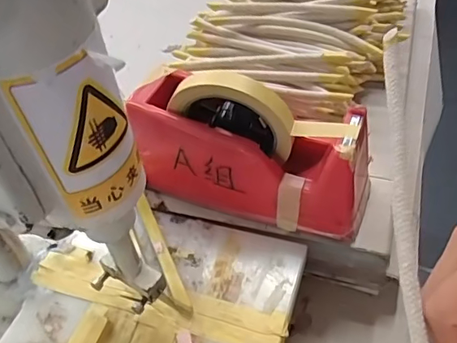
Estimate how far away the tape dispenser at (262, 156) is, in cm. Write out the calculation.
Edge pixels: (126, 111), (368, 176)
Physical span: about 20.5 cm
Span in pixels = sqrt((368 - 126)^2 + (176 - 111)^2) = 251 px
Focal length: about 480 px
Depth = focal length * physical span / span in pixels = 480 * 20.5 / 251 = 39.2 cm
